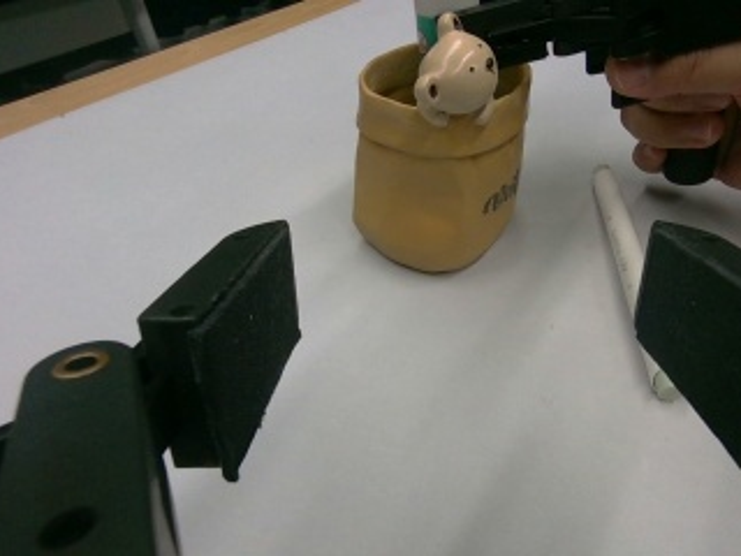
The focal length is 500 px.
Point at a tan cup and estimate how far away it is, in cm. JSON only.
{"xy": [434, 172], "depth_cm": 19.9}
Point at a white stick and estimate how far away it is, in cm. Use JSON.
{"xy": [628, 255], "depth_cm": 23.2}
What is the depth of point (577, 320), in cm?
21.6
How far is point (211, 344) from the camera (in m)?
0.07
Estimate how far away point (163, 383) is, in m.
0.07
